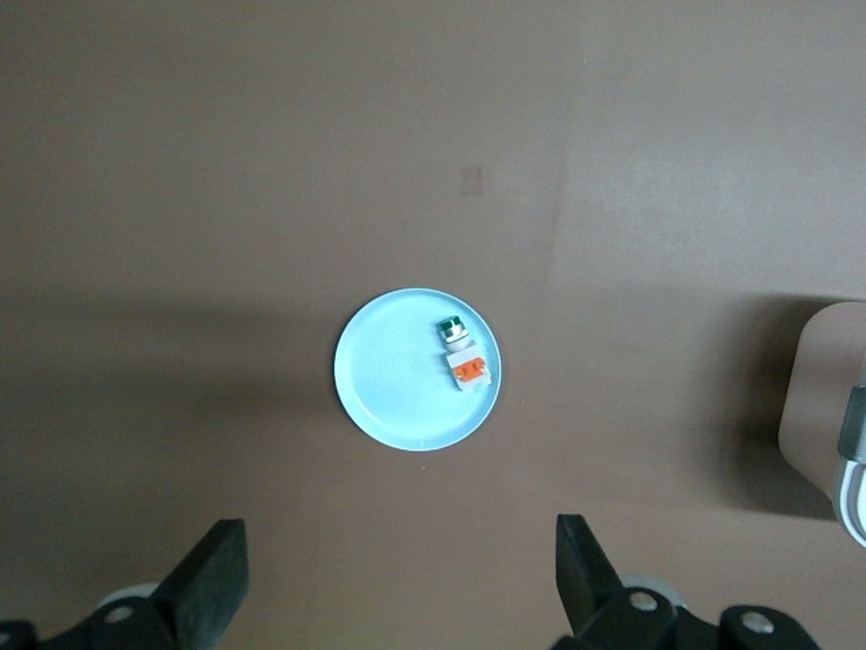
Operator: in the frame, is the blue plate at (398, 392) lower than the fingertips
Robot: No.
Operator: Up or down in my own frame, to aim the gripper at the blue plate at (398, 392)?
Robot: You'd move down.
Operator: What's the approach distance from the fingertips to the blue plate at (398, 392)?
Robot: 427 mm ahead.
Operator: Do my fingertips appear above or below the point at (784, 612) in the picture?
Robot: The fingertips appear above the point at (784, 612) in the picture.
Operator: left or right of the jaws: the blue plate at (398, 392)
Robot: For the blue plate at (398, 392), it's left.
